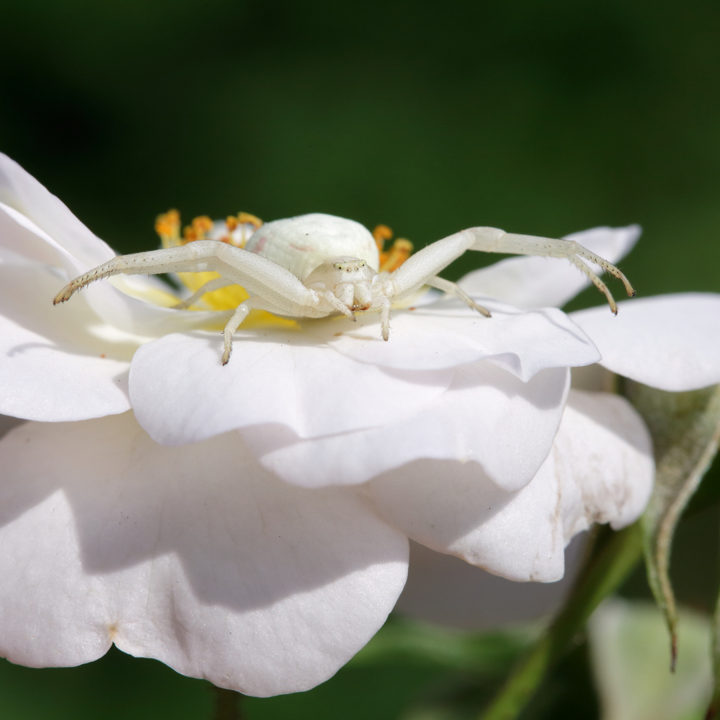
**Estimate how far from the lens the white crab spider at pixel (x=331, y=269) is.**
The white crab spider at pixel (x=331, y=269) sits 0.070 m from the camera.

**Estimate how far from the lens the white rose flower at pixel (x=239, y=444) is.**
The white rose flower at pixel (x=239, y=444) sits 0.063 m from the camera.

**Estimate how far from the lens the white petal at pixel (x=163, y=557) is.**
The white petal at pixel (x=163, y=557) sits 0.061 m from the camera.

